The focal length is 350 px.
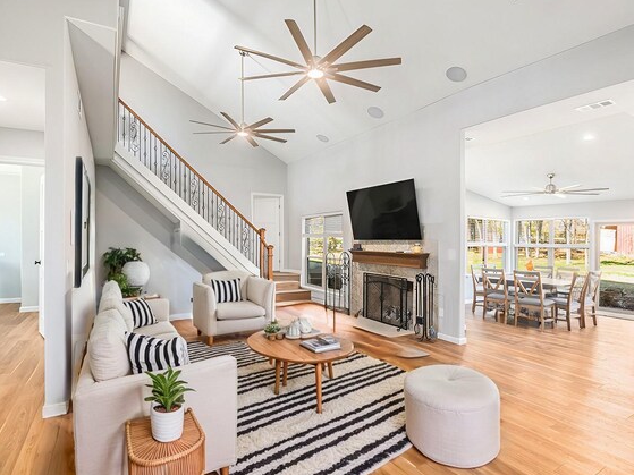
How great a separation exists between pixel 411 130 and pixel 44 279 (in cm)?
504

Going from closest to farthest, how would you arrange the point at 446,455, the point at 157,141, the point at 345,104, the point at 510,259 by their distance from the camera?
the point at 446,455
the point at 345,104
the point at 157,141
the point at 510,259

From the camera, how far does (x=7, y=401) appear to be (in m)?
2.95

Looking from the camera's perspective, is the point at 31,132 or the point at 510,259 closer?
the point at 31,132

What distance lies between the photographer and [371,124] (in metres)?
6.19

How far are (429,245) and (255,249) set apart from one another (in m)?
3.73

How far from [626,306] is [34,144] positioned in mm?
11284

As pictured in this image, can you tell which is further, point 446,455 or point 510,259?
point 510,259

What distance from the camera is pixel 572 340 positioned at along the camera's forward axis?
5.27 meters

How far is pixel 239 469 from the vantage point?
2182 mm

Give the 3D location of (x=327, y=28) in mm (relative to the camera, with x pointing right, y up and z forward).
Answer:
(128, 2692, 4581)

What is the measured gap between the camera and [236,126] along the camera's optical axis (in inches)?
209

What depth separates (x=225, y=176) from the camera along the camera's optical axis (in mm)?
8159

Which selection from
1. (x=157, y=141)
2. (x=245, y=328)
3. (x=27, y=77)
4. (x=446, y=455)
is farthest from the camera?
(x=157, y=141)

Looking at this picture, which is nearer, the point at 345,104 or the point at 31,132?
the point at 31,132

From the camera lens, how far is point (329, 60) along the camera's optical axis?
10.2 ft

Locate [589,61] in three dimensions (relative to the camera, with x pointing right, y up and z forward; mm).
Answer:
(2744, 1774, 3657)

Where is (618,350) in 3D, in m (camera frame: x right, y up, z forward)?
(3.98, -1.50, 4.78)

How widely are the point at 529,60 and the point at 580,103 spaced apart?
0.73 meters

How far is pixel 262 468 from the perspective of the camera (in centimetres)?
219

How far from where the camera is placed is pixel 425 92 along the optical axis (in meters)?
5.03

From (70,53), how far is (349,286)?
17.7 ft

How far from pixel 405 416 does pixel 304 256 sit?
586 centimetres
